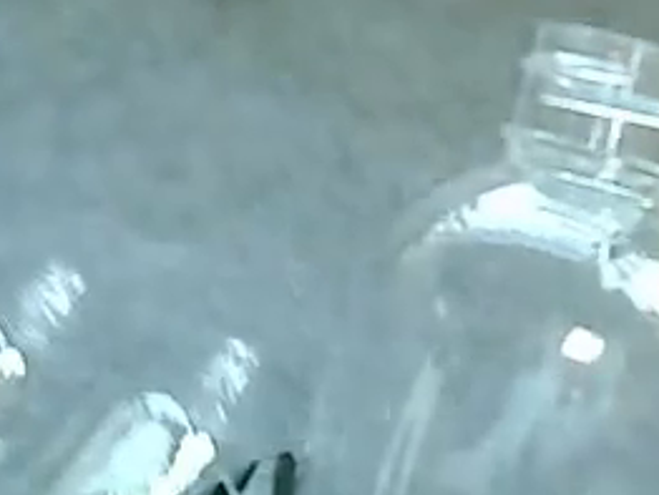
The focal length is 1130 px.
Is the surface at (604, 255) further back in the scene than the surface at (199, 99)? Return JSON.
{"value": false}

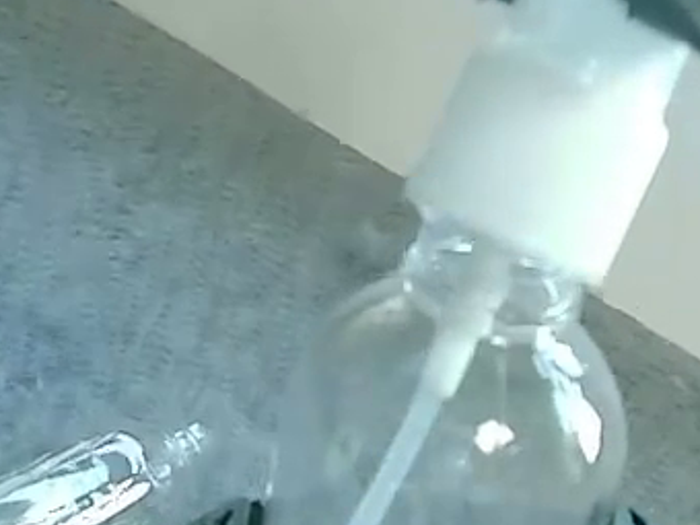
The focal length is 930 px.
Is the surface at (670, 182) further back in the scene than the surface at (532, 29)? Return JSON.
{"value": true}

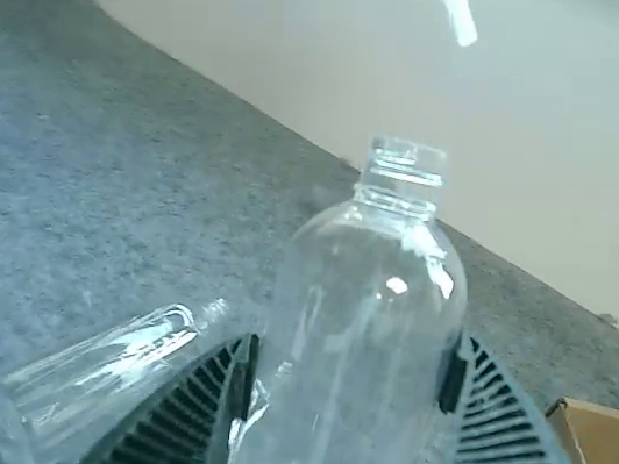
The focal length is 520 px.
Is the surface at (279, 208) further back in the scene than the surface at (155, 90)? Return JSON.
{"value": false}

